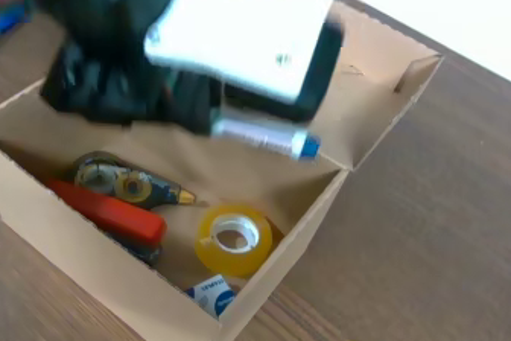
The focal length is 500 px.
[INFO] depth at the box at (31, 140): 0.342 metres
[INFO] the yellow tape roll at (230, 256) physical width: 0.054 metres
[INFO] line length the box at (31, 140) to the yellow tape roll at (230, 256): 0.162 metres
